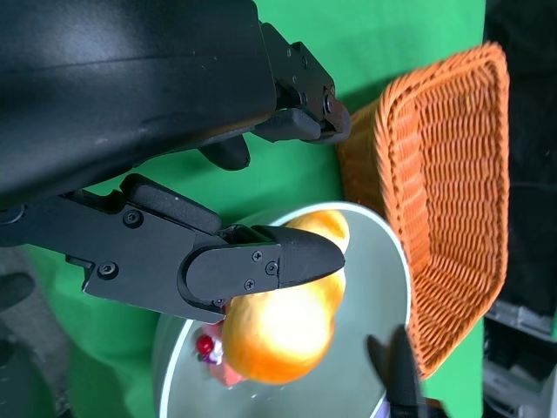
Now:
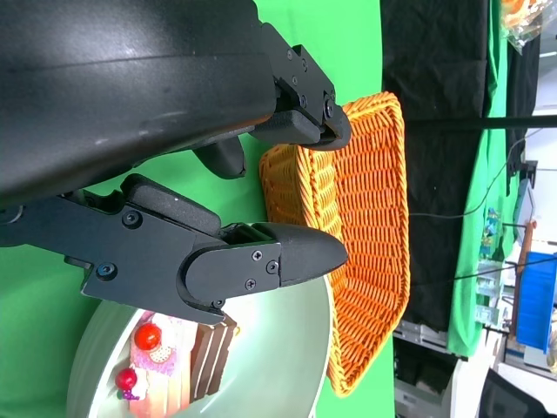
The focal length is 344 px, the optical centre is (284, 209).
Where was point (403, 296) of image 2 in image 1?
[497, 278]
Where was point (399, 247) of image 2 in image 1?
[495, 224]
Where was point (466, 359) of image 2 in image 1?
out of view
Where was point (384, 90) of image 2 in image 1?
[485, 40]
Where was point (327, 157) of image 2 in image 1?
[412, 123]
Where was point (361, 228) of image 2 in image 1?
[450, 202]
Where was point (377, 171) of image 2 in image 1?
[471, 137]
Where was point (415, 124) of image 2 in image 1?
[524, 79]
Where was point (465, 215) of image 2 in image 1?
out of view
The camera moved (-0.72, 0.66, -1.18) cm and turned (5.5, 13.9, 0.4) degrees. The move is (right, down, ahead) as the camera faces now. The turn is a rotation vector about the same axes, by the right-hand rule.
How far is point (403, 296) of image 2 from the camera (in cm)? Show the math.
In image 1: (497, 278)
Lens distortion: small
Without the rotation = (497, 278) rotated by (-5.5, -13.9, -0.4) degrees = (399, 303)
Shift in y = 303 - 296 = 7 px, too small to triangulate
Depth ≈ 46.7 cm
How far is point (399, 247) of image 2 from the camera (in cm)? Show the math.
In image 1: (495, 224)
Lens distortion: small
Without the rotation = (495, 224) rotated by (-5.5, -13.9, -0.4) degrees = (395, 253)
Shift in y = 253 - 247 = 6 px, too small to triangulate
Depth ≈ 45.0 cm
